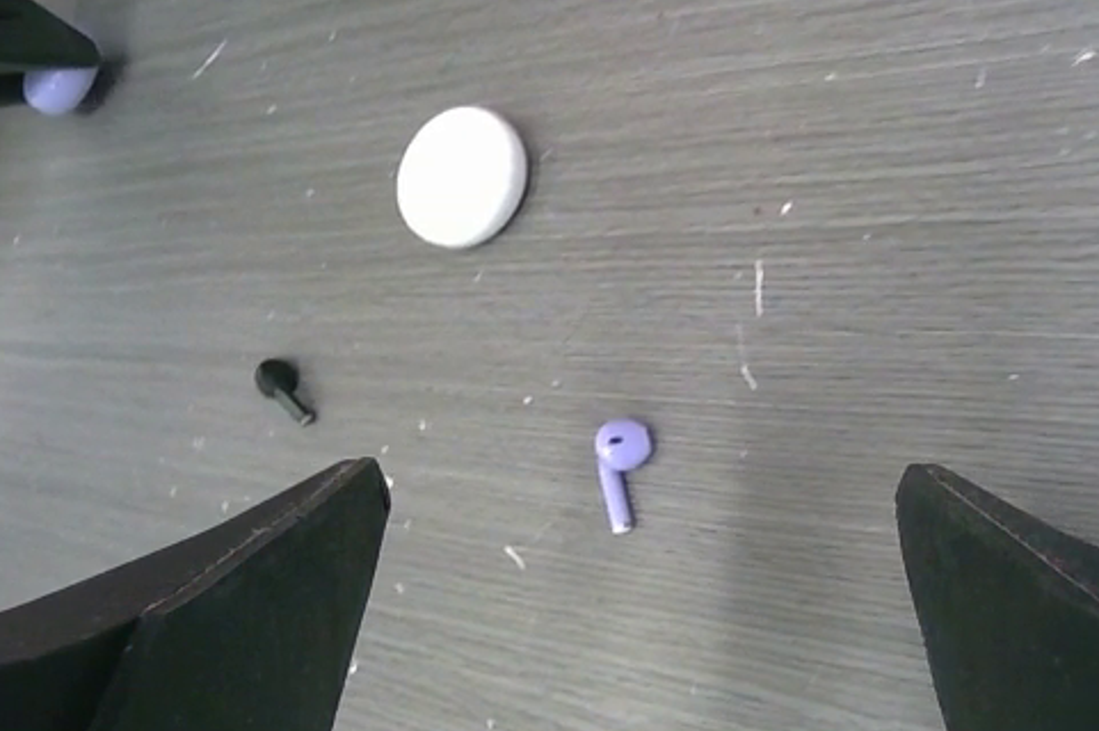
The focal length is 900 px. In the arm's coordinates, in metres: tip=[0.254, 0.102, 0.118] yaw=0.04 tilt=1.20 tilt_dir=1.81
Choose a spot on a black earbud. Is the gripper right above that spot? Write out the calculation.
Black earbud: at (279, 380)
Going straight down, the gripper lands at: (828, 535)
Gap right in the image ≈ -0.208 m
Gap up in the image ≈ 0.067 m
Image right, in the arm's axes = (cos(yaw), sin(yaw)) = (cos(0.04), sin(0.04)) = (0.999, 0.040)
Image up, in the arm's axes = (-sin(yaw), cos(yaw)) = (-0.040, 0.999)
Move = gap right × image right + gap up × image up = -0.208 × (0.999, 0.040) + 0.067 × (-0.040, 0.999) = (-0.210, 0.059) m
Target = tip + move = (0.254, 0.102) + (-0.210, 0.059) = (0.044, 0.161) m
Length of the move = √((-0.210)² + 0.059²) = 0.218 m
Lined up (within 0.02 m)? 0.218 ≥ 0.02, so no
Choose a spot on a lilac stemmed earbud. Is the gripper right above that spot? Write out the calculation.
Lilac stemmed earbud: at (624, 444)
Going straight down, the gripper lands at: (828, 535)
Gap right in the image ≈ -0.057 m
Gap up in the image ≈ 0.028 m
Image right, in the arm's axes = (cos(yaw), sin(yaw)) = (cos(0.04), sin(0.04)) = (0.999, 0.040)
Image up, in the arm's axes = (-sin(yaw), cos(yaw)) = (-0.040, 0.999)
Move = gap right × image right + gap up × image up = -0.057 × (0.999, 0.040) + 0.028 × (-0.040, 0.999) = (-0.058, 0.026) m
Target = tip + move = (0.254, 0.102) + (-0.058, 0.026) = (0.196, 0.128) m
Length of the move = √((-0.058)² + 0.026²) = 0.064 m
Lined up (within 0.02 m)? 0.064 ≥ 0.02, so no
